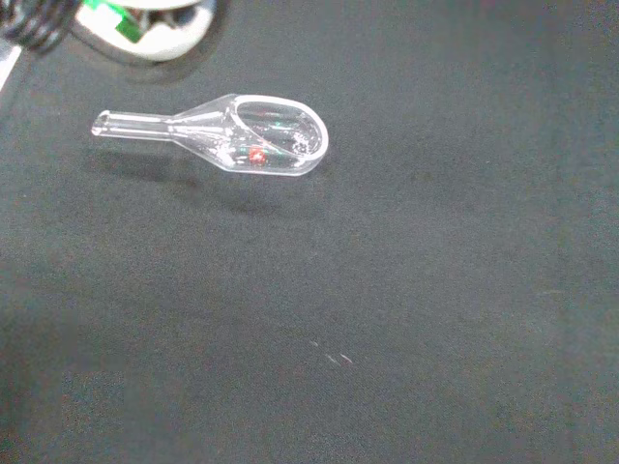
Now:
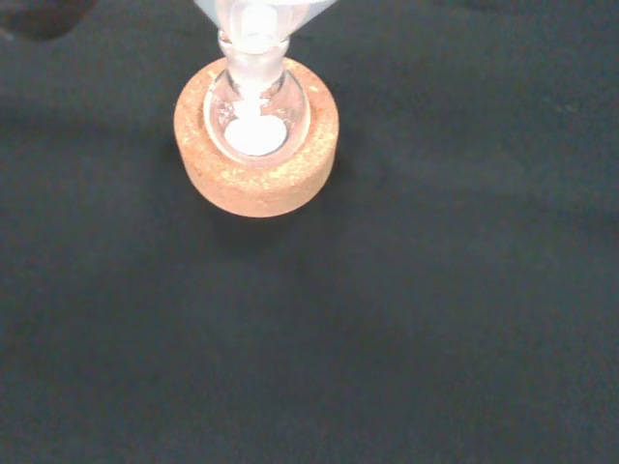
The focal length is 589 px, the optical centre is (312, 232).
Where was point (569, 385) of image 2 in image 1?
out of view
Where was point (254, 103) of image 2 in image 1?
out of view
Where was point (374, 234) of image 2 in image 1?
out of view
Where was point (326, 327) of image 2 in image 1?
out of view
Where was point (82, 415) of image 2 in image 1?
out of view
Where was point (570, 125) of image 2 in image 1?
[340, 381]
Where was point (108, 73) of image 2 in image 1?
out of view
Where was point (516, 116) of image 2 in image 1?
[269, 369]
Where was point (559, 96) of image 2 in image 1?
[331, 336]
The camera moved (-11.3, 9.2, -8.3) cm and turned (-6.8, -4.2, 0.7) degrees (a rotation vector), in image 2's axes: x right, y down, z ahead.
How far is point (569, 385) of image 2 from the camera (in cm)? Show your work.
Match in image 1: out of view, so can't triangulate
Depth ≈ 27.8 cm
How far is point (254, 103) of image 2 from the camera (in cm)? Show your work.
Match in image 1: out of view, so can't triangulate
Depth ≈ 26.5 cm
